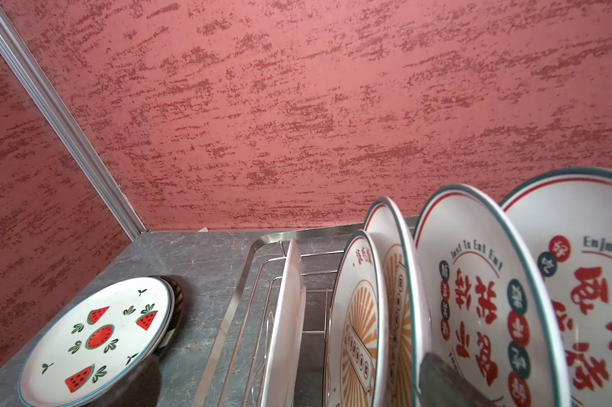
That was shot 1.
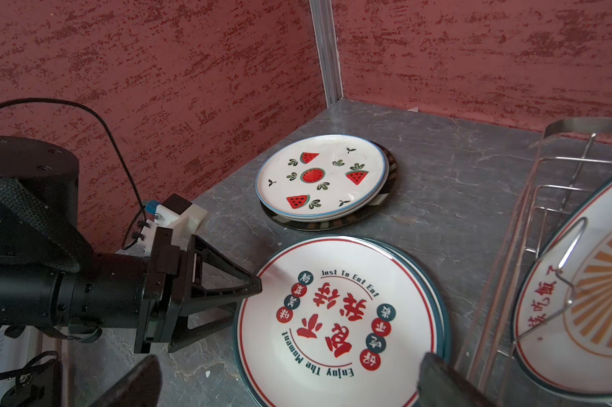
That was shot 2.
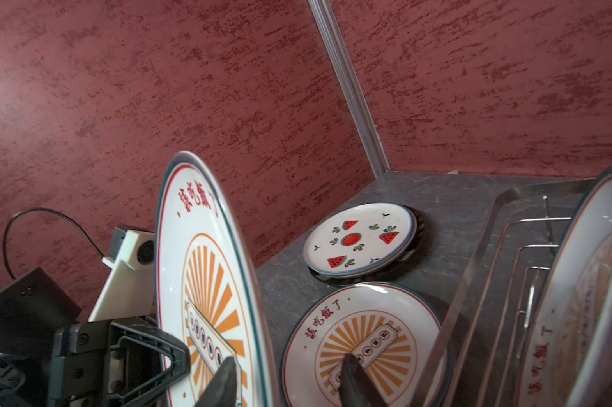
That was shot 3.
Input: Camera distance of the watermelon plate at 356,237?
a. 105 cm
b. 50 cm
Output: b
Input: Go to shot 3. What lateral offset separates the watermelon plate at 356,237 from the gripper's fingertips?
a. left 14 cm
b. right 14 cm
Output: b
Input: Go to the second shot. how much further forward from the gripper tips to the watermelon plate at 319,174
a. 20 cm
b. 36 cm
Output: b
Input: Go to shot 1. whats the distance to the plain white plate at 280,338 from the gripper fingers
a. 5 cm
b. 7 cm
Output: b
